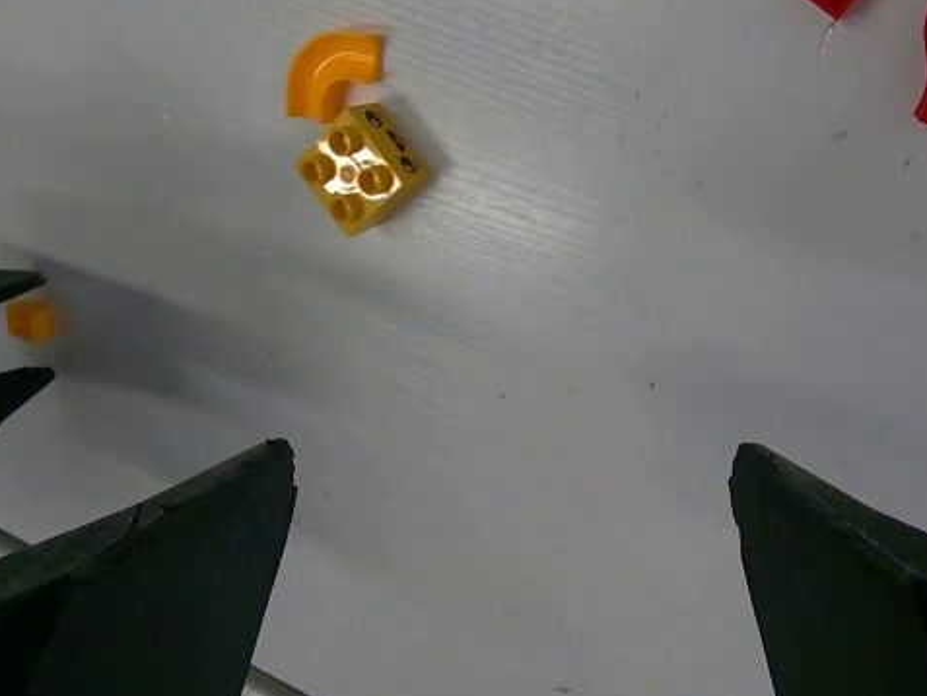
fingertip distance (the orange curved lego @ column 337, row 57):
0.174 m
